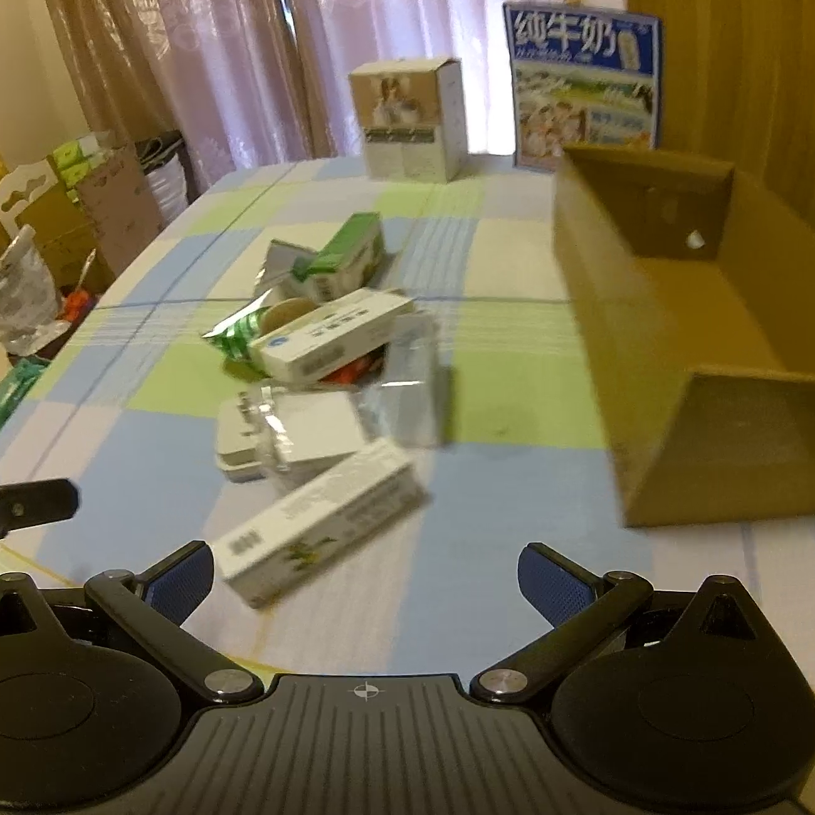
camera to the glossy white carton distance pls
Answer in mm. 255 millimeters
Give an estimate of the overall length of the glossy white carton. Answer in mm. 126 millimeters
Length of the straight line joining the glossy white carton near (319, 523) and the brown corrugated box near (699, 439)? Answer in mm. 204 millimeters
